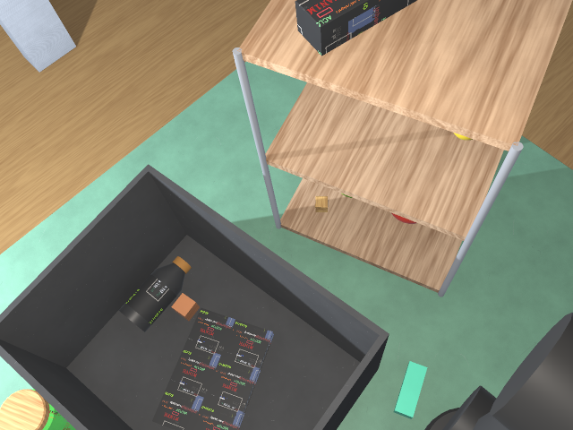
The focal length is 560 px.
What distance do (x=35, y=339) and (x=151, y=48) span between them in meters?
1.712

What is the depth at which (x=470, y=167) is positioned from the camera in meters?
0.736

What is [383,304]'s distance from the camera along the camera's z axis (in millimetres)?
894

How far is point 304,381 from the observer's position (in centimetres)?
85.0

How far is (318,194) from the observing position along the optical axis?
38.48 inches

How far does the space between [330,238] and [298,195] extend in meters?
0.100

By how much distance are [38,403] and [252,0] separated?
1.956 m

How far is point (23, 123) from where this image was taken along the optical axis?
2.153 metres

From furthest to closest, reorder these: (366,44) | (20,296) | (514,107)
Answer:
(20,296) > (366,44) > (514,107)

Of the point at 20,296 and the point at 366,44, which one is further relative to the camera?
the point at 20,296

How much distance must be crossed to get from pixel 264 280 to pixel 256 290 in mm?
79

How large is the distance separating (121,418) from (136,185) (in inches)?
14.05

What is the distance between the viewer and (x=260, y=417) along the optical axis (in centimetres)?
83.3

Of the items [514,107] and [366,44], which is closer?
[514,107]

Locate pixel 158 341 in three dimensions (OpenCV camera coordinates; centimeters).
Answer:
(-20.4, 20.2, 89.7)

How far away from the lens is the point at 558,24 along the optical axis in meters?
0.561

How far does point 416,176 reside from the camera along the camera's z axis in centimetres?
73.8

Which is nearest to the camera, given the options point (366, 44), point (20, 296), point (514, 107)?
point (514, 107)

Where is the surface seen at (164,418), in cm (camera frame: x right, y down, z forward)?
(-17.9, 30.0, 83.0)

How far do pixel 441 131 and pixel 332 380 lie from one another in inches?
15.77

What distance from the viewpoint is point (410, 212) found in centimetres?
71.6

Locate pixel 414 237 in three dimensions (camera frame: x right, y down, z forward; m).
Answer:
(0.212, 0.038, 0.926)
